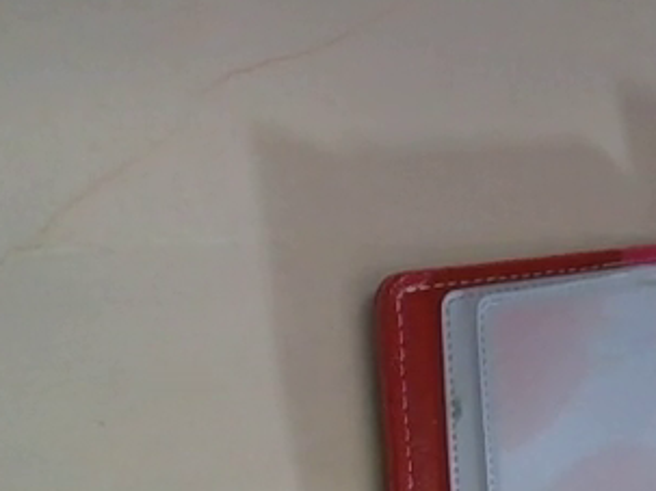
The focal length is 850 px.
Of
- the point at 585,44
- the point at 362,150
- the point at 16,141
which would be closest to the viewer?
the point at 16,141

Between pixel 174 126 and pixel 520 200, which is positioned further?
pixel 520 200

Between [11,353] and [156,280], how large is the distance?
2.4 centimetres

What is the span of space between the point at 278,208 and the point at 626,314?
0.08 m

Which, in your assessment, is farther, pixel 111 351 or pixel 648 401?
pixel 648 401

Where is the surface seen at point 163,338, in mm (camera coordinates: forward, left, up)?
(141, 26, -15)

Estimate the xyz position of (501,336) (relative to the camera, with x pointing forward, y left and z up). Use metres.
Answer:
(0.158, -0.033, -0.017)

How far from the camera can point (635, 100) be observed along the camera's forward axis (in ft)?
0.59

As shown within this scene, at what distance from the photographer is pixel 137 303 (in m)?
0.14

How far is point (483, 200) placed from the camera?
0.17 meters

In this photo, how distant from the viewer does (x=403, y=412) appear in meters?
0.15

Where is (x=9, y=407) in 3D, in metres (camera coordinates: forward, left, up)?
(0.132, 0.047, -0.024)

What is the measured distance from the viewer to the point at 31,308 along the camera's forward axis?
0.13 metres

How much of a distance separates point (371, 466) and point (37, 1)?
0.10 metres

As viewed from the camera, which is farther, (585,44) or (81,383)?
(585,44)

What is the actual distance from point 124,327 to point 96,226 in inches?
0.65

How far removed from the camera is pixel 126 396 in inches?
5.45

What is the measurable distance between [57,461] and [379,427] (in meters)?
0.06

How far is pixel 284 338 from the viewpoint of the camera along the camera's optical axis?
0.15 meters

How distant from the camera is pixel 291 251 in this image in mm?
149

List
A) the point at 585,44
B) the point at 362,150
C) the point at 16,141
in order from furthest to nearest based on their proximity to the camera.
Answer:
the point at 585,44 > the point at 362,150 > the point at 16,141

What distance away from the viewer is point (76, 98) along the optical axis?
0.446ft

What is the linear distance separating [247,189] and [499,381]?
0.06 metres
